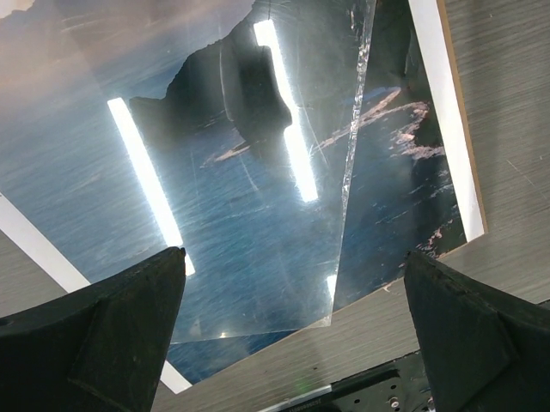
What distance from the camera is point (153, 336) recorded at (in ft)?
0.390

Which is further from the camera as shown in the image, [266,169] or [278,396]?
[278,396]

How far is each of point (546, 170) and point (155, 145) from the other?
30.8cm

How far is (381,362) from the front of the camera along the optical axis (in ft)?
1.196

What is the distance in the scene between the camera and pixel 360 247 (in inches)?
11.50

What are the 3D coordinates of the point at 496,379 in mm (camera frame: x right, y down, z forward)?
(48, 38, 76)

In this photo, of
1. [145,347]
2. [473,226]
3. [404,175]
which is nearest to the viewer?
[145,347]

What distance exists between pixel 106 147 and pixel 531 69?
293 mm

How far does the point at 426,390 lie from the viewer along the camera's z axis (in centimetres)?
39.2

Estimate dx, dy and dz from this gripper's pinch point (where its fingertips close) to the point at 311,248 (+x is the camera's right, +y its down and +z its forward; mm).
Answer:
(21, 14, 135)

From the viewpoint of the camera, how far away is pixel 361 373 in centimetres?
36.7

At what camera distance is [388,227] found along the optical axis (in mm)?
289

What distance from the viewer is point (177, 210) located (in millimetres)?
251

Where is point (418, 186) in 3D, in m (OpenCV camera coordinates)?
(0.110, -0.015, 0.278)

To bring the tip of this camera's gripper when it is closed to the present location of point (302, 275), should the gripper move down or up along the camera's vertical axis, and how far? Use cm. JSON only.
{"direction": "down", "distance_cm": 3.6}

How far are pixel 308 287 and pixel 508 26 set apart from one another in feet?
0.772

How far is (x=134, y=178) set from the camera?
23.7cm

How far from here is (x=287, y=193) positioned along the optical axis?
26.0 cm

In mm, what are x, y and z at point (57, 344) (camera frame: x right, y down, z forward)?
(-41, 27, 73)

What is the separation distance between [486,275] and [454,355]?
11.28 inches

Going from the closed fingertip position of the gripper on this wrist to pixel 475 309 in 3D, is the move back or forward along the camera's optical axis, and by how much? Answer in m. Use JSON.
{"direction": "back", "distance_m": 0.064}

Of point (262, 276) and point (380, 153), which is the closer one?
point (380, 153)

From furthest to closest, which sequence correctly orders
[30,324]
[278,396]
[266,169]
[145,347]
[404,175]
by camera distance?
[278,396], [404,175], [266,169], [145,347], [30,324]

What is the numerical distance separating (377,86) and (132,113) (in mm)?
152

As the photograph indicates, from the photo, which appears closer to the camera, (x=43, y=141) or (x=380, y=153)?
(x=43, y=141)

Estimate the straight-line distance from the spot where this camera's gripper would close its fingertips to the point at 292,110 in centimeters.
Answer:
11.8

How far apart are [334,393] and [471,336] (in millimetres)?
321
